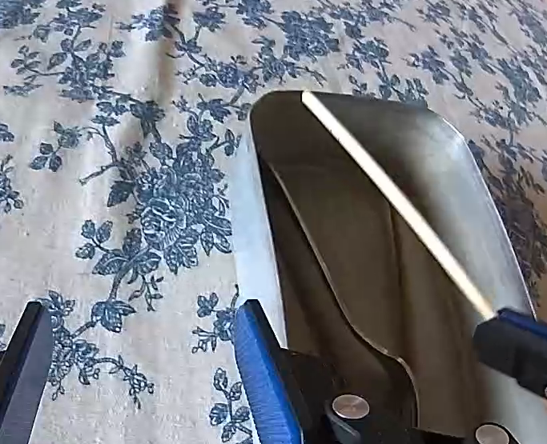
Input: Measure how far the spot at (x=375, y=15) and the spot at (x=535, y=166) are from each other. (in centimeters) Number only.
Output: 19.4
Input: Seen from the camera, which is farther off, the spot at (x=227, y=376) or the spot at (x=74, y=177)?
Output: spot at (x=74, y=177)
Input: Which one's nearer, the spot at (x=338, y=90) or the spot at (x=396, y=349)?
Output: spot at (x=396, y=349)
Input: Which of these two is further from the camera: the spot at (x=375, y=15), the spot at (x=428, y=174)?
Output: spot at (x=375, y=15)
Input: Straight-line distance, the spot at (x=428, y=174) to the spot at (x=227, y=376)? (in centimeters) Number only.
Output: 15.8
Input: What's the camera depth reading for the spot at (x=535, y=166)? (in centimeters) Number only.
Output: 35.4
